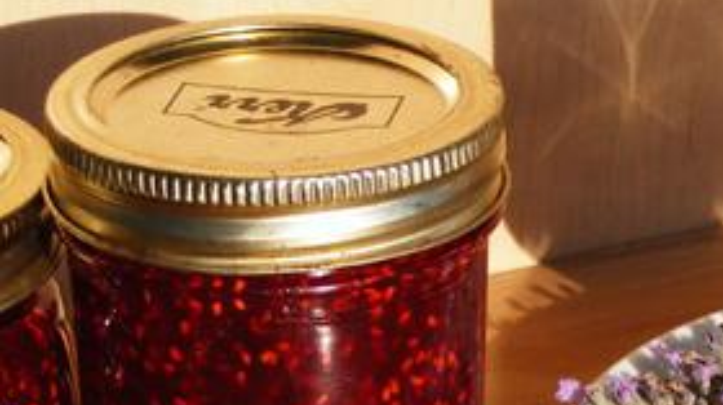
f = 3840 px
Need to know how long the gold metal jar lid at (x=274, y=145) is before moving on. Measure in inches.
I'd put the gold metal jar lid at (x=274, y=145) at 2.6 inches.
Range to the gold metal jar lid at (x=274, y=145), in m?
About 0.571 metres.
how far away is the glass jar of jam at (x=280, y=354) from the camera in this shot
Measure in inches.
It's 22.2 inches away.
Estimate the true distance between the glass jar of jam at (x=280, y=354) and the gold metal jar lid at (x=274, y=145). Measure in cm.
It comes to 3.2 centimetres.
